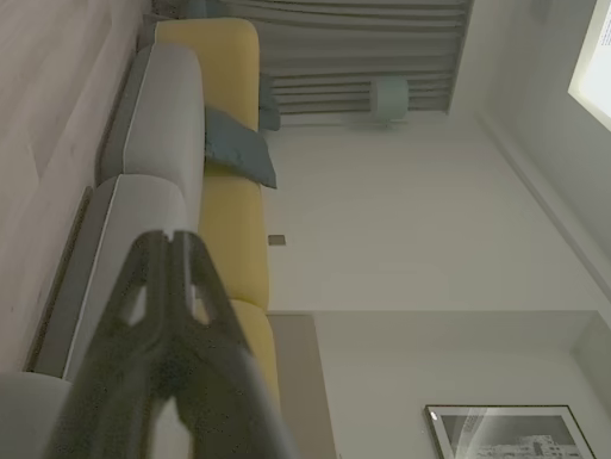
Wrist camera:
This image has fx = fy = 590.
Q: Based on this photo, what's the distance between the spot at (449, 394) and the spot at (160, 101)? [m]
A: 1.98
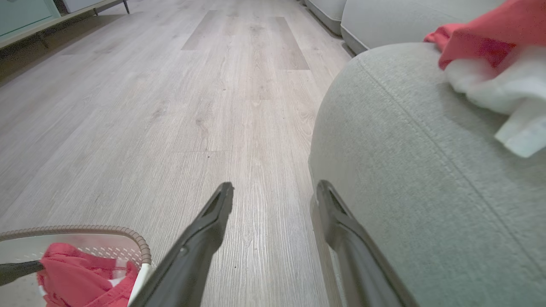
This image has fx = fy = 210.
Q: Based on this photo, what's the distance between the large grey upholstered seat near (405, 170) and the spot at (260, 64)? [m]
A: 1.11
